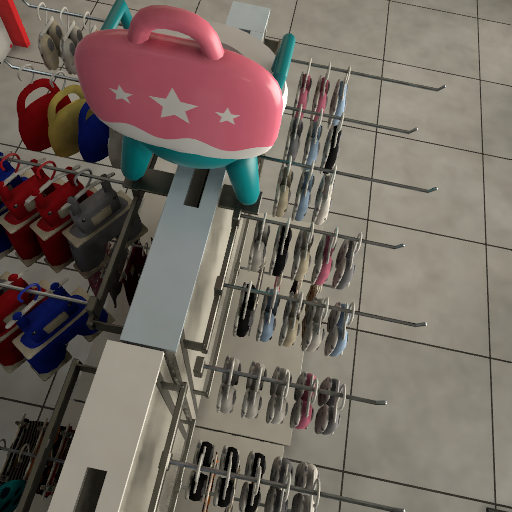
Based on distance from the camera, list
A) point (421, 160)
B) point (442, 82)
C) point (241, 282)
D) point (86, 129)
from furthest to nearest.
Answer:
point (442, 82) → point (421, 160) → point (241, 282) → point (86, 129)

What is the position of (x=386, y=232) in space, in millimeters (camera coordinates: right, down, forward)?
(625, -113, 2273)

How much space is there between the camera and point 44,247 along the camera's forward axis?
3.940 ft

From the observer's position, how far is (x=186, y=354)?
1.008m

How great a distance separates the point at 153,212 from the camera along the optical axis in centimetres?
210.3

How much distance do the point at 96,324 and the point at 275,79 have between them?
0.561 metres

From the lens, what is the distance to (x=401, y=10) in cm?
303.0

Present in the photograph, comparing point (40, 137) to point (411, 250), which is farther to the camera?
point (411, 250)

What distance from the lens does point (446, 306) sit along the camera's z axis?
2124 mm

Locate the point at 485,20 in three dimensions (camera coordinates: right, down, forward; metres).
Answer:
(1.477, -1.515, 3.054)

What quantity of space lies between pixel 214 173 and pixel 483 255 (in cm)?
172.4

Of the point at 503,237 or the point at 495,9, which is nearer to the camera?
the point at 503,237

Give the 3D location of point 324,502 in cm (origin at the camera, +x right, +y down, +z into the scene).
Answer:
(25.0, 89.9, 173.1)

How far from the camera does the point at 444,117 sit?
2.642 metres

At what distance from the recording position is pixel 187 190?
980mm

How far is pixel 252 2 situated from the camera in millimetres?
2947

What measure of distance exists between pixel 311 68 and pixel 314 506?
2.450m

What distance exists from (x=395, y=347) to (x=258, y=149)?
1.460 m

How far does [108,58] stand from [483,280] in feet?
6.595

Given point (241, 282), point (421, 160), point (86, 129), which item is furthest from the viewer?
point (421, 160)

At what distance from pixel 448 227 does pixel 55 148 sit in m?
1.810

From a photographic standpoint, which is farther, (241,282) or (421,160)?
(421,160)

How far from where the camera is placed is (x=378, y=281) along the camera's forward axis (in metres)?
2.152
